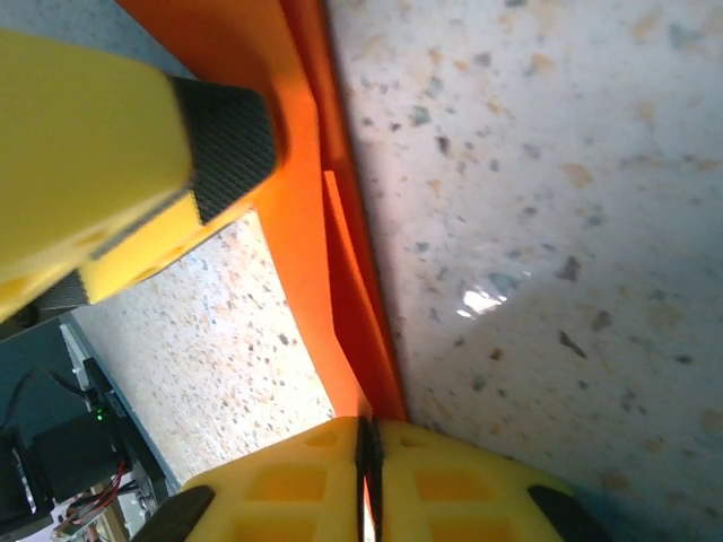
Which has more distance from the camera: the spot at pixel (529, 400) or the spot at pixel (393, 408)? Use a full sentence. Between the spot at pixel (393, 408) and the spot at pixel (529, 400), the greater distance from the camera belongs to the spot at pixel (393, 408).
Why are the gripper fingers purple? The gripper fingers aren't purple; they are yellow with black parts.
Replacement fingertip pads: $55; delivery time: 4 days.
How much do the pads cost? The replacement fingertip pads cost $55.
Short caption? Two yellow grippers handling folded orange material
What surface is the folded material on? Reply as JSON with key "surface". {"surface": "speckled pale countertop"}
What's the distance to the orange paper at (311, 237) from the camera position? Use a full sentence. The orange paper at (311, 237) is at a depth of 8.9 cm.
